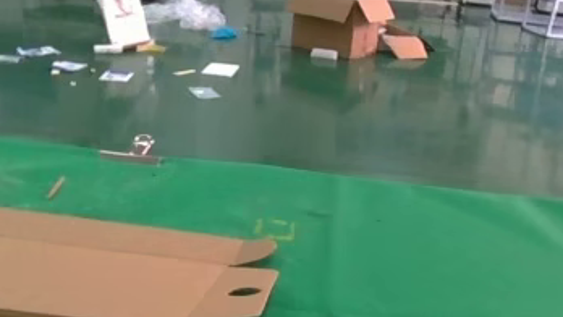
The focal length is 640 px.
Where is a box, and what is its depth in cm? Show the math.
Position in the image: (337, 23)
Edge pixels: (293, 20), (378, 29)
Size in pixels = √((378 - 293)² + (29 - 20)²) = 85 px
Physical size ≈ 57.4 cm
Depth = focal length · physical size / size in pixels = 640 · 57.4 / 85 = 432.2 cm
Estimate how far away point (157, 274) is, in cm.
51.1
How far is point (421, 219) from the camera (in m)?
0.673
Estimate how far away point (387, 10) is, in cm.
426.9
